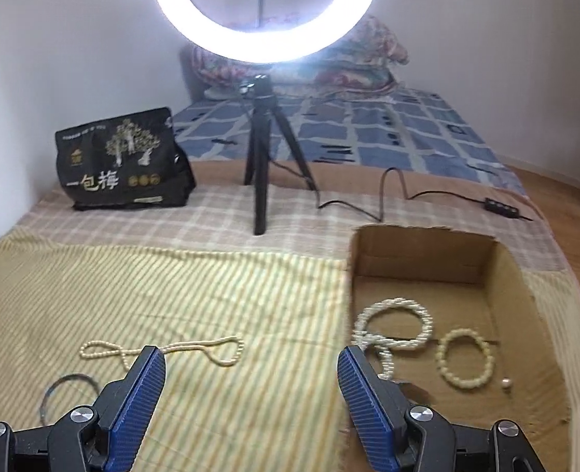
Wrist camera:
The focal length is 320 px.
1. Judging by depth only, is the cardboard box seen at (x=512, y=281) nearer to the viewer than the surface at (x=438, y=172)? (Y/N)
Y
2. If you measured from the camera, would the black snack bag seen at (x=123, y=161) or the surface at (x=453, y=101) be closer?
The black snack bag seen at (x=123, y=161) is nearer.
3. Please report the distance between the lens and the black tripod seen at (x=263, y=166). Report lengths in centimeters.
I'd say 39.9 cm.
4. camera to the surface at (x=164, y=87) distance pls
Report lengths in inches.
Somewhere near 36.8 in.
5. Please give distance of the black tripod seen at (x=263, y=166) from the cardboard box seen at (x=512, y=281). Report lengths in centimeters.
Close to 31.5 cm.
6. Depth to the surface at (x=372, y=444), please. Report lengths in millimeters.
It's roughly 73 mm from the lens.
